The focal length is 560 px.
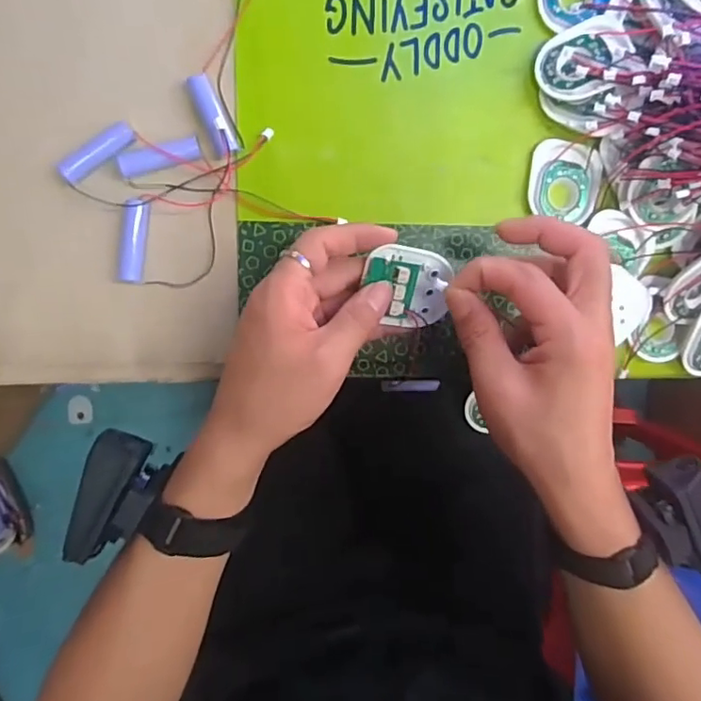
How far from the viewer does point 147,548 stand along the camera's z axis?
32.0 centimetres

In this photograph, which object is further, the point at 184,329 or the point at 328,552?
the point at 328,552

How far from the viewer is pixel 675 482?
1.038ft

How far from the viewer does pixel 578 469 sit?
0.294m

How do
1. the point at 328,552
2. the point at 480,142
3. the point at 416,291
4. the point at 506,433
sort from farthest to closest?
the point at 328,552
the point at 480,142
the point at 416,291
the point at 506,433

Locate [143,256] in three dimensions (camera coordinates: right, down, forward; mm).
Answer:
(-130, -59, 352)

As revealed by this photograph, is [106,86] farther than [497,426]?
Yes

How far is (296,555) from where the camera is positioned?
460 millimetres

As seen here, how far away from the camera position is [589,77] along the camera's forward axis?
0.351m

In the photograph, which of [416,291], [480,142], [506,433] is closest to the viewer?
[506,433]

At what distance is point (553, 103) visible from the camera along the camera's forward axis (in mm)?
369

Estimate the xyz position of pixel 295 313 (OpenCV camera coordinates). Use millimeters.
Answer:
(-30, -20, 302)

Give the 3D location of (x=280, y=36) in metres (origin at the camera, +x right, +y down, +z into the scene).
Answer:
(-0.044, -0.199, 0.354)

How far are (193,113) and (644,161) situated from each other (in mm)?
290

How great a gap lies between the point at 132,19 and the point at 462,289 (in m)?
0.264

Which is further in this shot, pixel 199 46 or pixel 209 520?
pixel 199 46

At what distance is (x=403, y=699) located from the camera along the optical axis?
40.7cm

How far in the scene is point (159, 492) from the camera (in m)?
0.312

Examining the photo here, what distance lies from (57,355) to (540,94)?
356mm

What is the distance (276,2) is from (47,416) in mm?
952

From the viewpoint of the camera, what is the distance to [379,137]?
365 millimetres

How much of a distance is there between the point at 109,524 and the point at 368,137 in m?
0.281

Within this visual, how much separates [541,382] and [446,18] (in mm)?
249
